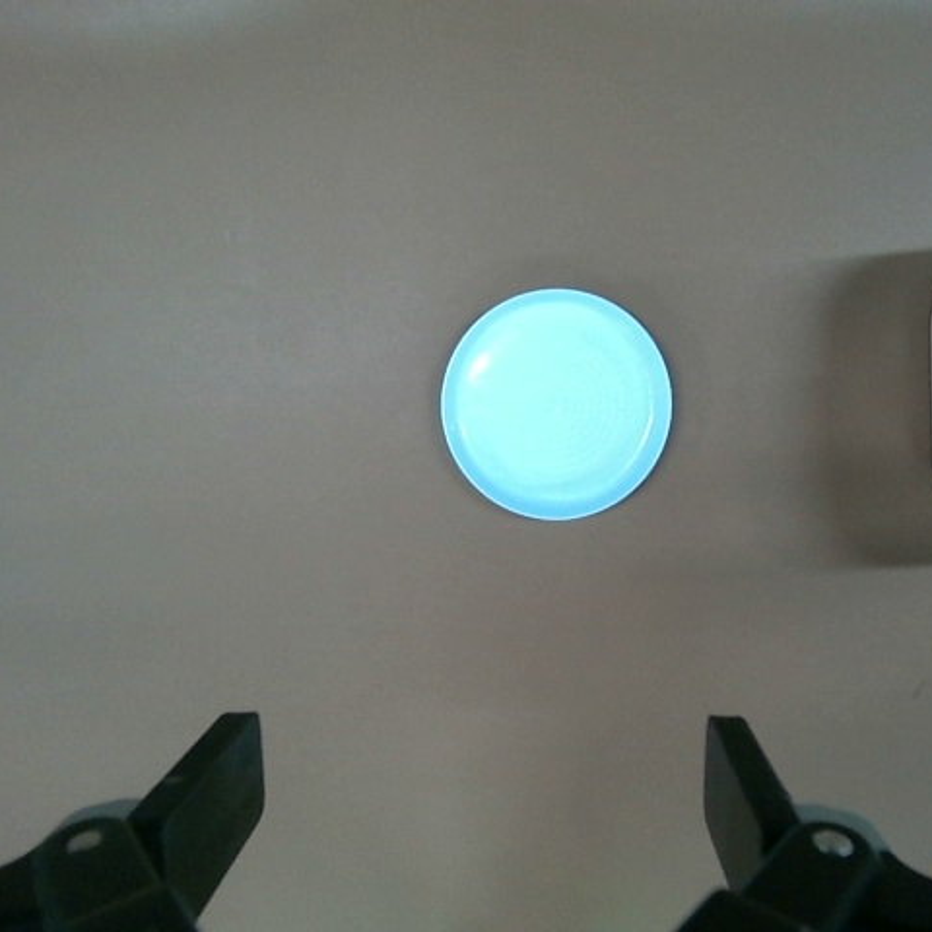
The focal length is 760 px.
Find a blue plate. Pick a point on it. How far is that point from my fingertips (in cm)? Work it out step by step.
Where the fingertips would meet: pixel (483, 758), depth ~ 16.4 cm
Blue plate: pixel (556, 387), depth ~ 61.8 cm
Ahead = object depth - fingertip depth = 61.8 - 16.4 = 45.4 cm
Right of the fingertips ~ 3.1 cm
Down from the fingertips ~ -13.4 cm
Distance = sqrt(ahead**2 + right**2 + down**2) = sqrt(45.4**2 + 3.1**2 + (-13.4)**2) = 47.4 cm
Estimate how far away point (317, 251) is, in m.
0.619
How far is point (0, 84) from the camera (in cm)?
61.2
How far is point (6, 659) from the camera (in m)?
0.665
